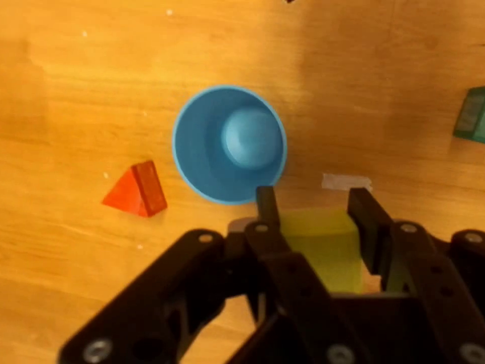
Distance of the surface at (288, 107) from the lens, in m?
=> 0.313 metres.
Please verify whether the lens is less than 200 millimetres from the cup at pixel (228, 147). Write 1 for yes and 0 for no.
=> 0
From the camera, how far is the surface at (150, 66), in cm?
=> That's 33.7 centimetres.
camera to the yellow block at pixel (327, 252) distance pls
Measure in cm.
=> I'd say 14.4 centimetres.
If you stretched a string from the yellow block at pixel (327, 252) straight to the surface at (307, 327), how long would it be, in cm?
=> About 7.3 centimetres, straight-line.
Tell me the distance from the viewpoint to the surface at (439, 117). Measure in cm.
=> The surface at (439, 117) sits about 28.6 centimetres away.
